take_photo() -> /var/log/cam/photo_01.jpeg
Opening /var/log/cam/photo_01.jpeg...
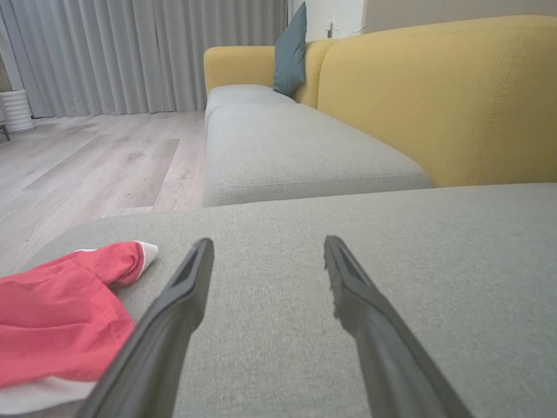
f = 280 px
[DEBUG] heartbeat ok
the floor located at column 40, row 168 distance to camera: 168.2 cm
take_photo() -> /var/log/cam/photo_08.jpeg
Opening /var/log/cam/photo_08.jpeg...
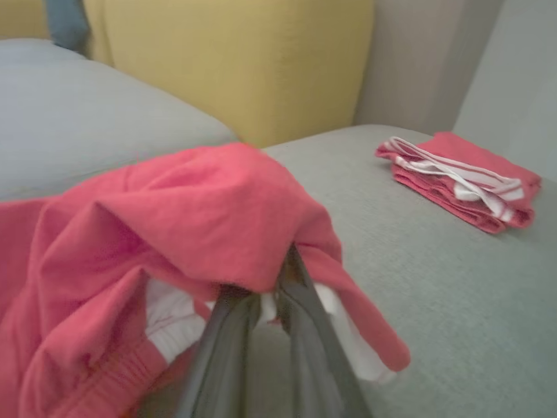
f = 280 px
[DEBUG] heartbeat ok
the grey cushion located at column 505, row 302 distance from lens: 23.9 cm
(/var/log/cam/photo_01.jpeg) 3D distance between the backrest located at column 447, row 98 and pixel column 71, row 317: 84.7 cm
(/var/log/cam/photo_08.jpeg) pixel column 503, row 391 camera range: 18.0 cm
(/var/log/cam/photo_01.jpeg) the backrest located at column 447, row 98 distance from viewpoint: 71.3 cm
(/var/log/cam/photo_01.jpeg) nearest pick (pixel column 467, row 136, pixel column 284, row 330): pixel column 284, row 330
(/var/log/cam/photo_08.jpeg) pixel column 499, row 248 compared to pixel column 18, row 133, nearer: pixel column 499, row 248
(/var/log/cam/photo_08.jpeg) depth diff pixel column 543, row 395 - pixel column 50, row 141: -28.3 cm
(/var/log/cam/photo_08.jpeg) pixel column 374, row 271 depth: 24.4 cm
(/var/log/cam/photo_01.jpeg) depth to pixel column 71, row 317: 21.0 cm
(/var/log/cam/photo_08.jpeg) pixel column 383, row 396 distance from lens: 16.6 cm
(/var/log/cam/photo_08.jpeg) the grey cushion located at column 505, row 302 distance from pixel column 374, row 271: 11.4 cm
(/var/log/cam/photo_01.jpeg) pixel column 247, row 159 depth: 70.6 cm
